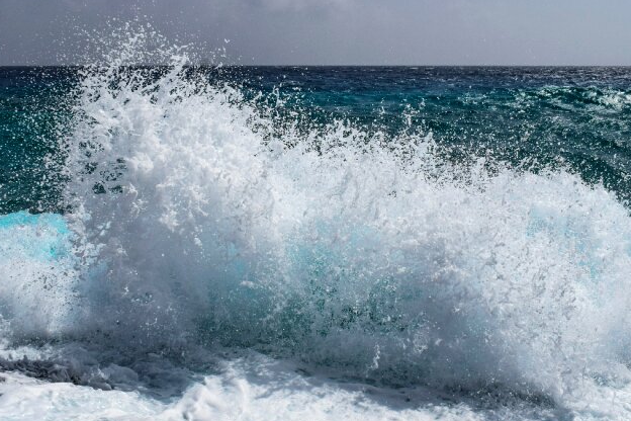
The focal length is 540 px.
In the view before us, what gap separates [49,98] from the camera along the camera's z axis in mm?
21632

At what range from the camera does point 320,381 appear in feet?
15.2

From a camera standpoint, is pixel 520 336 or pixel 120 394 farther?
pixel 520 336

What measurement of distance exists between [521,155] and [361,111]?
7.35m

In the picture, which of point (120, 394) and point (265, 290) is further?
point (265, 290)

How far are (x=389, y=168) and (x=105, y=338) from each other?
3452 millimetres

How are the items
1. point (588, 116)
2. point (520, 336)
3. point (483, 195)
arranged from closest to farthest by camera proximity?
point (520, 336) < point (483, 195) < point (588, 116)

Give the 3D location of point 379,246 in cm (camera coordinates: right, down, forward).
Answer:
(64, 35, 547)

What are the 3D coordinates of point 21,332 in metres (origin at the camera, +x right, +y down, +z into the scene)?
(-2.73, 1.12, 5.04)

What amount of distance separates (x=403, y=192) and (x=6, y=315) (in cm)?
416

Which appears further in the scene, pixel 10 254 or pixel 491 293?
pixel 10 254

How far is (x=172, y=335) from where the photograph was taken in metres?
5.02

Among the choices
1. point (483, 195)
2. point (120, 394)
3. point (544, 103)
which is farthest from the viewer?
point (544, 103)

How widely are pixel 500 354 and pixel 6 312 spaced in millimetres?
4603

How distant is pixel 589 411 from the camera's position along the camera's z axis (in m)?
4.37

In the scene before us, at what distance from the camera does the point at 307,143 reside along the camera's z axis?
748 cm

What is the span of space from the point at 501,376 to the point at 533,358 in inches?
12.8

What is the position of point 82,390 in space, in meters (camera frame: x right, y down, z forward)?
(-1.70, 1.30, 4.00)

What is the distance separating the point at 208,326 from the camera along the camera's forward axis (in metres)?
5.27

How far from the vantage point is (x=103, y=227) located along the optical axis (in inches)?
207

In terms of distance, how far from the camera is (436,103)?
2100cm

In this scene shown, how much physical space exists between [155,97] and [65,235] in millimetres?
2683

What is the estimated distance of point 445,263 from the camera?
515 centimetres
